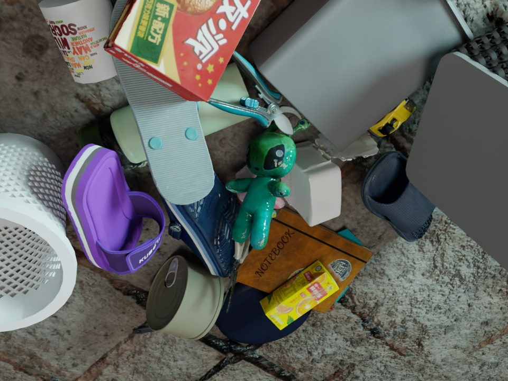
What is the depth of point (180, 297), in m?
0.779
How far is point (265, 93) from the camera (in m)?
0.595
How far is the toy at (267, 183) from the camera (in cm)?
69.0
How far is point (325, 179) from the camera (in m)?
0.685
